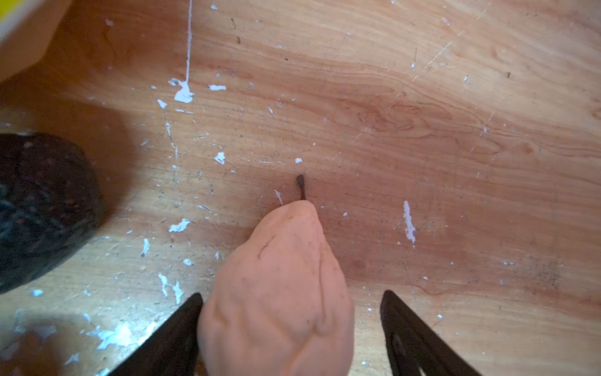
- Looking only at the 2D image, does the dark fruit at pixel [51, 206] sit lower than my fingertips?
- no
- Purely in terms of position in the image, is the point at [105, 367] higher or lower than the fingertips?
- lower
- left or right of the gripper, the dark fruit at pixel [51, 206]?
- left
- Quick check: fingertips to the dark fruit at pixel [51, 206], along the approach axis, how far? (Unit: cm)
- 0.6cm
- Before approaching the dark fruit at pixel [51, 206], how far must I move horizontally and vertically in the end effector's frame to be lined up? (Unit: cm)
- 9.6cm to the left, 4.3cm up
